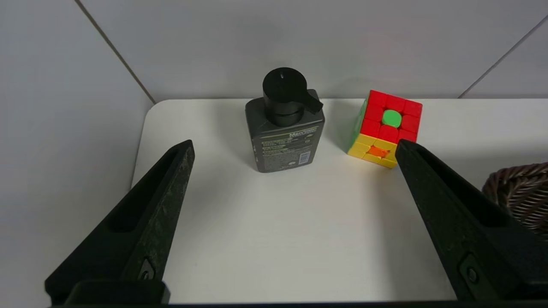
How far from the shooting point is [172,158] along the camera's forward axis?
107mm

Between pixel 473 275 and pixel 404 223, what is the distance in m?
0.242

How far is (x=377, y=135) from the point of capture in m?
0.273

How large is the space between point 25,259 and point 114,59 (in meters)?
0.205

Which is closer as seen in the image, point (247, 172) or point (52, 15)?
point (52, 15)

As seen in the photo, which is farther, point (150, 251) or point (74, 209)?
point (74, 209)

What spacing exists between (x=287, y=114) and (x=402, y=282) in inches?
8.21

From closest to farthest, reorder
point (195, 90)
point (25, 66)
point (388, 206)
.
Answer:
point (25, 66) → point (388, 206) → point (195, 90)

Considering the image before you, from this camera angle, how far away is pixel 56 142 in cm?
22.2

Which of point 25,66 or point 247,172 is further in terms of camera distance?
point 247,172

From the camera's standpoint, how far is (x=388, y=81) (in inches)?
12.89

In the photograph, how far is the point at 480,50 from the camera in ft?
0.902

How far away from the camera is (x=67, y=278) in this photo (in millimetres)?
61

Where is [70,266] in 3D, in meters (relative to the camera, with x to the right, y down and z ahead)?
(-0.047, 0.027, 0.063)

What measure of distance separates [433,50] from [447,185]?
0.243 m

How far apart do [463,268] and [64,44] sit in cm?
30.1

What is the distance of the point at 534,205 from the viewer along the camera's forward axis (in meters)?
0.270

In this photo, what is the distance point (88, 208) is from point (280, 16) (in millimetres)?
250

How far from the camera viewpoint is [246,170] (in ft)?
1.065

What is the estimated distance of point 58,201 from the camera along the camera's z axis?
0.727 feet

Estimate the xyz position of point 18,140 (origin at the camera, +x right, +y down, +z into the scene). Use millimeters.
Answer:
(-176, -8, 190)

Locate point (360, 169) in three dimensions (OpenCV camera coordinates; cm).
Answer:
(10.4, 2.0, 32.1)

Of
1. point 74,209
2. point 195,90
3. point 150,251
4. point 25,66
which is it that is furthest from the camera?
point 195,90
